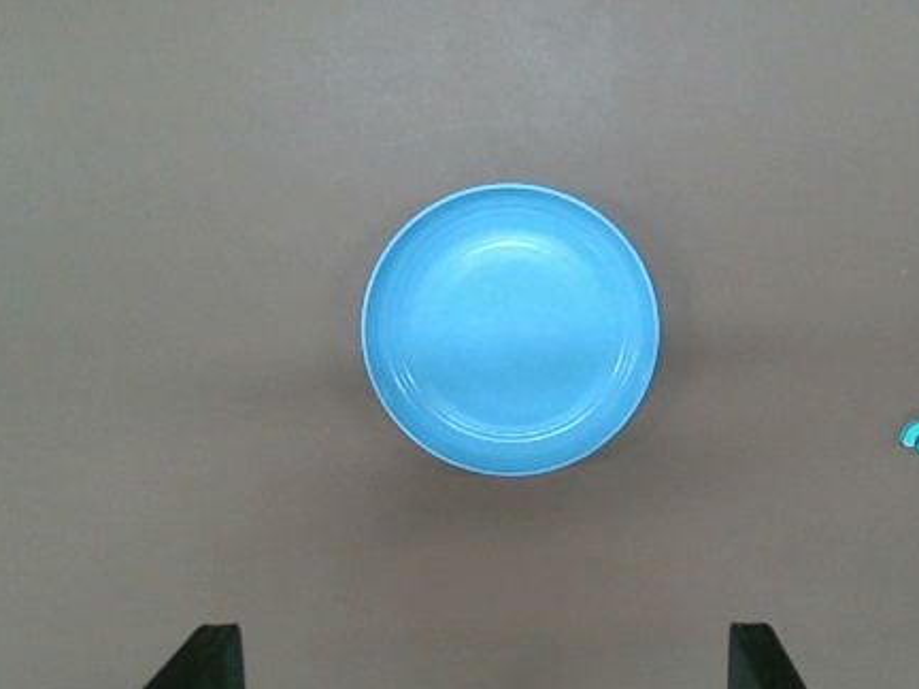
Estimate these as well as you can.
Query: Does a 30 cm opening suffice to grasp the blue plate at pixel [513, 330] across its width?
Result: Yep.
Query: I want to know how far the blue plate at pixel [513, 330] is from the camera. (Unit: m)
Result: 0.566 m.
